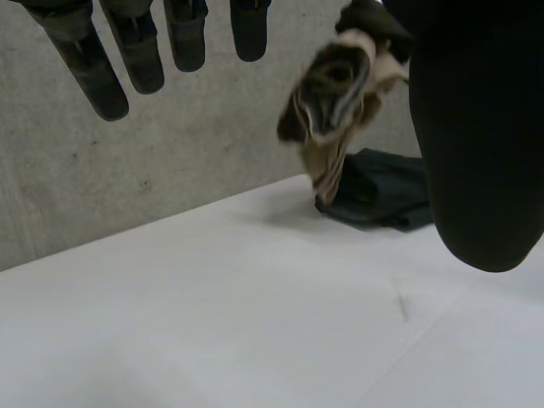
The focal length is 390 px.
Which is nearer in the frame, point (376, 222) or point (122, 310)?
point (122, 310)

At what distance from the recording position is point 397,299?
0.413 metres

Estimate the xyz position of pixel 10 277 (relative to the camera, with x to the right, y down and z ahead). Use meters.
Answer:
(-0.385, 0.108, 0.555)

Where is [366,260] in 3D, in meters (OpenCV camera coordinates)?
(0.121, 0.073, 0.502)

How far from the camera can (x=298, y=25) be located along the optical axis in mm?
921

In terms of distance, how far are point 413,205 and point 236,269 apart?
274 mm

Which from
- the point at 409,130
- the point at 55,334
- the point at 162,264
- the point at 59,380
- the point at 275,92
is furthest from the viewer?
the point at 409,130

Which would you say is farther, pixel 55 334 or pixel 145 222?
pixel 145 222

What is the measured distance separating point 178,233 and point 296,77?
50.6 cm

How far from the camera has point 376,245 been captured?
0.541 meters

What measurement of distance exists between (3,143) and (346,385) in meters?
0.570

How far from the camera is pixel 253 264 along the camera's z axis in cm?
52.1

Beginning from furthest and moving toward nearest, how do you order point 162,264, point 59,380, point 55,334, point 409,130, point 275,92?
point 409,130, point 275,92, point 162,264, point 55,334, point 59,380

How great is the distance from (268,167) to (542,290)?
24.74 inches

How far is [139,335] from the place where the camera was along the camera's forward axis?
0.388 metres

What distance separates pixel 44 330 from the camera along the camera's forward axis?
1.347ft

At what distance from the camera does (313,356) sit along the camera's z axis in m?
0.340

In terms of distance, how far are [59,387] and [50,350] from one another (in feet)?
0.209

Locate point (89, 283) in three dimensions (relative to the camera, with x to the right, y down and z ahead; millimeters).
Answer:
(-245, 106, 510)

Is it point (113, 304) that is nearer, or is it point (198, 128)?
point (113, 304)

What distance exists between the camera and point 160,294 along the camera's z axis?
46.3 cm

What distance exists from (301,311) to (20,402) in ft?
0.858

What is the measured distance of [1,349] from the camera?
1.261 feet
